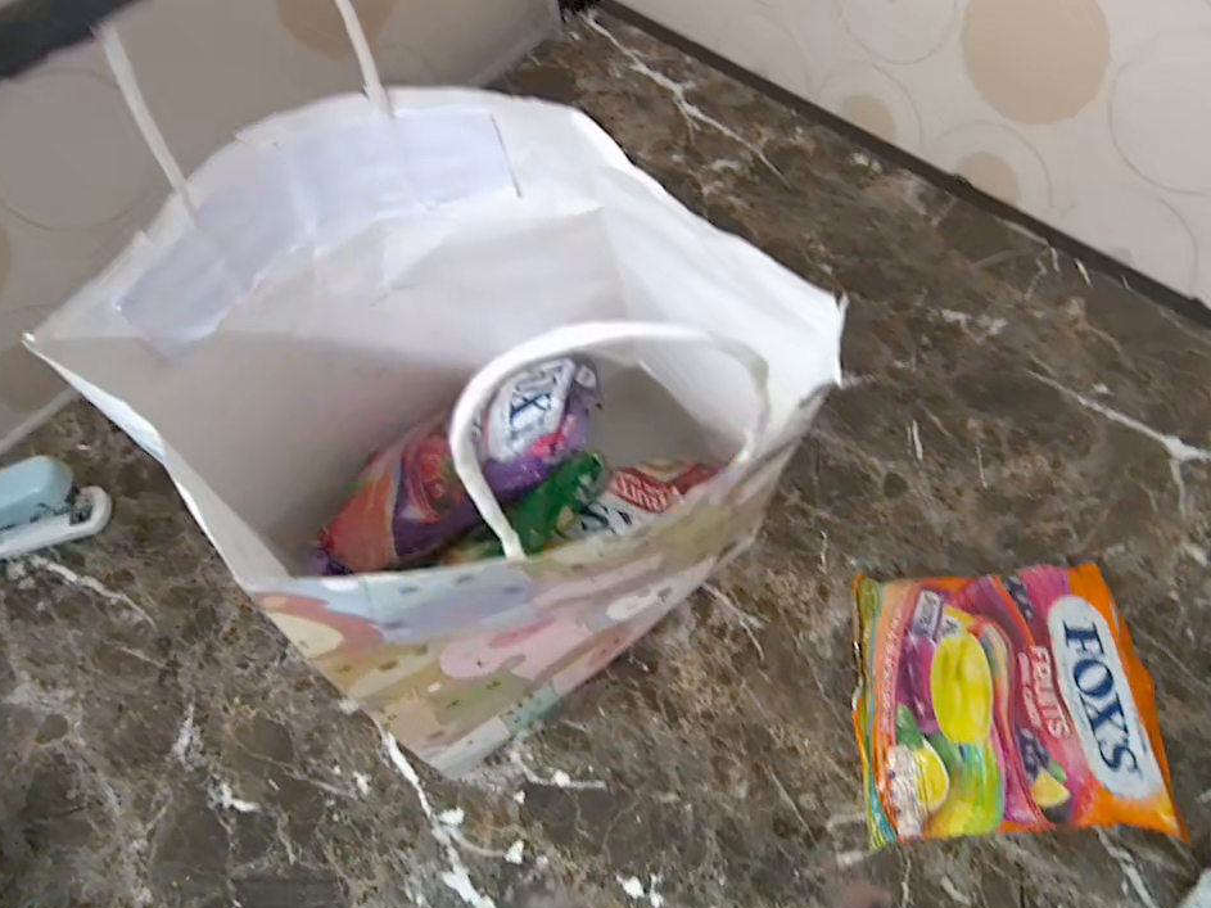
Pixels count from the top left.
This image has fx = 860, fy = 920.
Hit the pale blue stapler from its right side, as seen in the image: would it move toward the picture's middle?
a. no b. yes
a
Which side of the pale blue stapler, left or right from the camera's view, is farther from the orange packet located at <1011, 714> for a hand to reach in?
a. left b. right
a
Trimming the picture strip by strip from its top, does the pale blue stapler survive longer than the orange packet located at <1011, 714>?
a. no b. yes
a
